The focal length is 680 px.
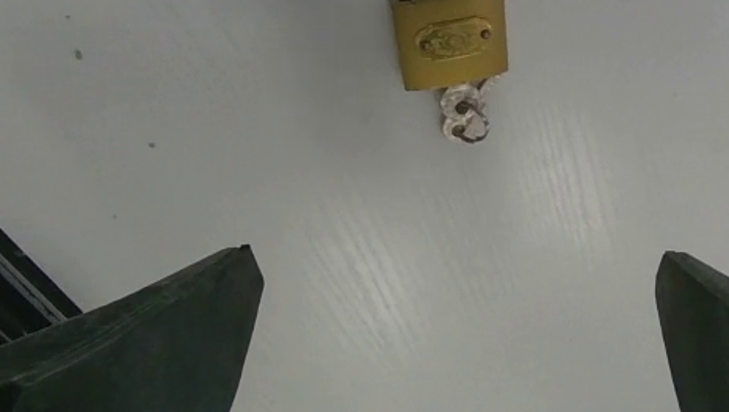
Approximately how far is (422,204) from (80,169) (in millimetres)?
122

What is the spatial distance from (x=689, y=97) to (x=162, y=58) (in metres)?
0.19

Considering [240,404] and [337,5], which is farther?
[240,404]

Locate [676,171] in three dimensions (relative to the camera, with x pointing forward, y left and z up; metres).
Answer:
(0.272, -0.133, 0.015)

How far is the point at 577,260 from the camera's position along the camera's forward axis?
11.66 inches

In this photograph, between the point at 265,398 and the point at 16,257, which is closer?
the point at 16,257

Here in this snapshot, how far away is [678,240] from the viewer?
295 mm

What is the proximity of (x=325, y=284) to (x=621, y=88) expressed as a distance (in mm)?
145

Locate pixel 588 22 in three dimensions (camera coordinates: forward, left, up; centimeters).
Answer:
(23.1, -8.0, 6.5)

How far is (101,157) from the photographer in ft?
0.82

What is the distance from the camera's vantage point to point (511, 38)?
0.763ft

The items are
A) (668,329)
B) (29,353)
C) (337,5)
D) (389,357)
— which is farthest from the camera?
(389,357)

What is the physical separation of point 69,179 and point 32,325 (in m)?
0.07

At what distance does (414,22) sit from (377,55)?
0.90 inches

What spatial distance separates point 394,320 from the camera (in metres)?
0.31

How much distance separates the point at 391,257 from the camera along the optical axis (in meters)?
0.29

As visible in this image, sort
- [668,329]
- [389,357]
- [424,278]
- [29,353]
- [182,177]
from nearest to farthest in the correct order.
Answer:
[29,353]
[668,329]
[182,177]
[424,278]
[389,357]

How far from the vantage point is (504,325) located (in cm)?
31.7

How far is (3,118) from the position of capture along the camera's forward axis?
0.787 ft

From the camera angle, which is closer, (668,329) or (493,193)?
(668,329)

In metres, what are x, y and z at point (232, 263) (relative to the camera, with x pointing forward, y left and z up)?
(0.142, 0.025, -0.011)

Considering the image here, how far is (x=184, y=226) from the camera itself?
27.0 cm

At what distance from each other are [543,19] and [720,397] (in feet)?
0.52
